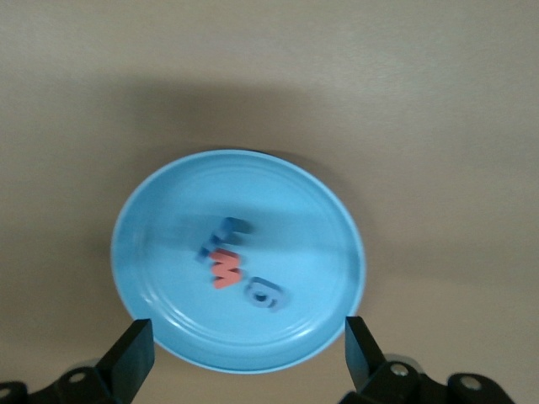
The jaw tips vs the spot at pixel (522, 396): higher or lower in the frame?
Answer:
The jaw tips are higher in the frame.
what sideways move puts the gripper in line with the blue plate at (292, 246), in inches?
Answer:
Roughly 1.1 inches right.
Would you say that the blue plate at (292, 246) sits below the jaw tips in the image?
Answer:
No.
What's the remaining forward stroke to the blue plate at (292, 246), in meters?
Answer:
Looks like 0.104 meters.
